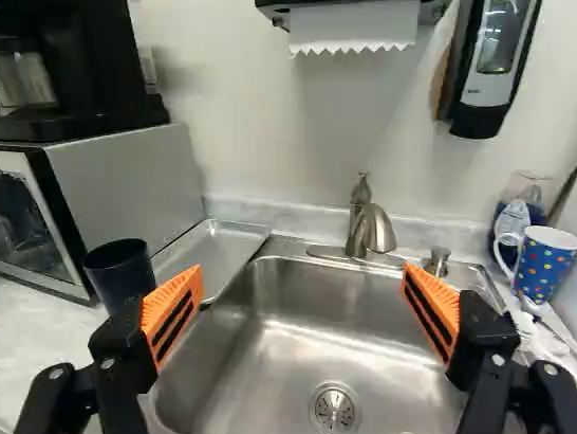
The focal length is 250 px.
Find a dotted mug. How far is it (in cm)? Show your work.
Position in the image: (547, 250)
Opposite edges: (512, 289), (548, 226)
Apparent span = sqrt((548 - 512)^2 + (289 - 226)^2) = 73 px
Real span ≈ 14.5 cm
Depth = focal length * real span / apparent span = 250 * 14.5 / 73 = 49.7 cm
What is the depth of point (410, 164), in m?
0.636
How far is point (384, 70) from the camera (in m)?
0.566
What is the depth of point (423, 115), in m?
0.582
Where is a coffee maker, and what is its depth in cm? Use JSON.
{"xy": [48, 70], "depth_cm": 48.7}
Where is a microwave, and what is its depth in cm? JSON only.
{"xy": [38, 205], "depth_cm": 40.6}
